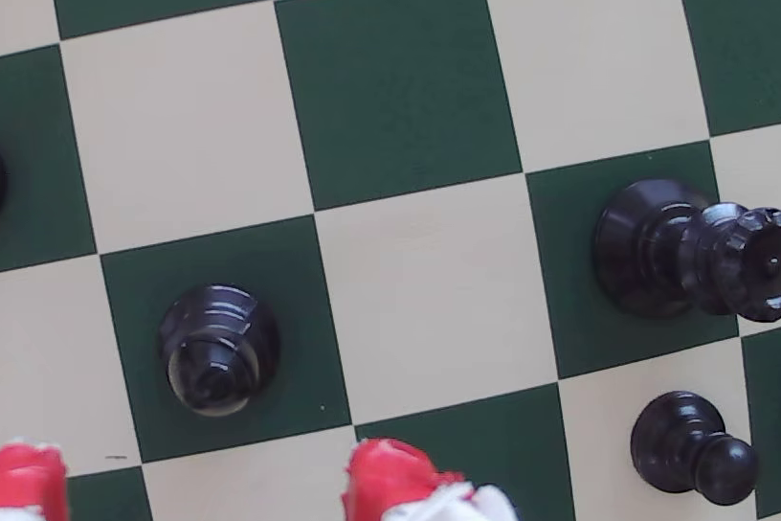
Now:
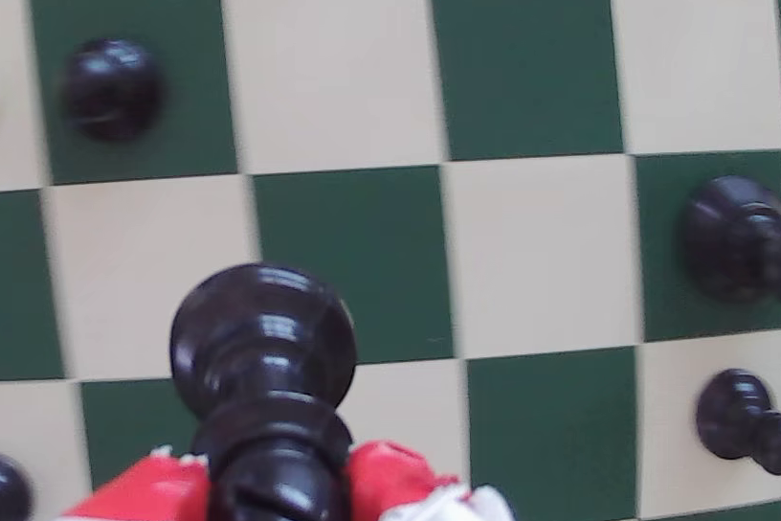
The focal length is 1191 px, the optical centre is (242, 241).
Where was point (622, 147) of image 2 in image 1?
[518, 165]
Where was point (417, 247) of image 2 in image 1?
[304, 308]
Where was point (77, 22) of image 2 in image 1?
out of view
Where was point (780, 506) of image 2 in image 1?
out of view
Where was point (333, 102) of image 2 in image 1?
[191, 164]
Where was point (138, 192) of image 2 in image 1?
out of view
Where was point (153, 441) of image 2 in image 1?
out of view
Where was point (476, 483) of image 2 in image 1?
out of view
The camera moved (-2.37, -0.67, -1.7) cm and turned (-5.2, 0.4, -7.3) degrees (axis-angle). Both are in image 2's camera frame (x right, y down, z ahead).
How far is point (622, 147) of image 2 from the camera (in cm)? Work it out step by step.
Match in image 1: (518, 165)
Lens distortion: too large to triangulate
Estimated depth ~ 21.6 cm
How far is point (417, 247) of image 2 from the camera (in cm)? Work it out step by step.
Match in image 1: (304, 308)
Lens distortion: small
Without the rotation = (304, 308) rotated by (5.2, -0.4, 7.3) degrees = (293, 207)
Disparity in x = 293 - 417 = -124 px
Pixels from centre = 293 - 242 = 51 px
Depth = (focal length * move right - pixels from centre * move ahead) / disparity = (1191 * (-2.37) - 51 * (-1.7)) / (-124) = (-2822.67 - (-86.7)) / (-124) = -2735.97 / (-124) = 22.1 cm
